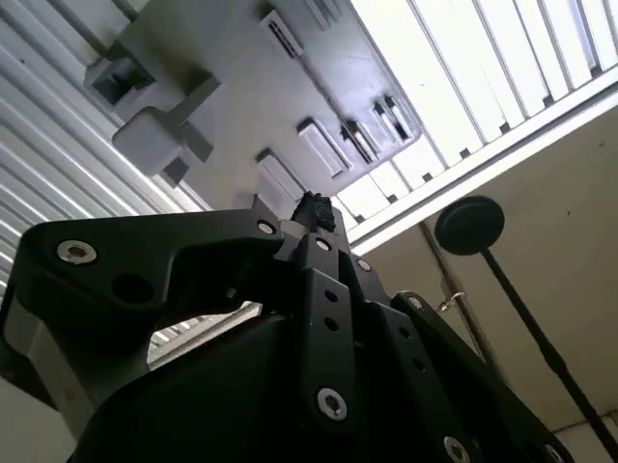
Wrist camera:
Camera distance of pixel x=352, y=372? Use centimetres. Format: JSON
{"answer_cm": 7.2}
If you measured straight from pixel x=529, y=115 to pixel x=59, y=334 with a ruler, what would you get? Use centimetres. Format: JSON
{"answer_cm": 38.3}
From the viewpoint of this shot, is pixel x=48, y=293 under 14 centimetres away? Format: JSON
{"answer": true}
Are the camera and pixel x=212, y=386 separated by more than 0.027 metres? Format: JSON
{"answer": true}
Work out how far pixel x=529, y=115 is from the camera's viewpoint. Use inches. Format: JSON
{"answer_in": 13.3}
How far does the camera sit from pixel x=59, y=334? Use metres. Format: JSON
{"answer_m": 0.066}
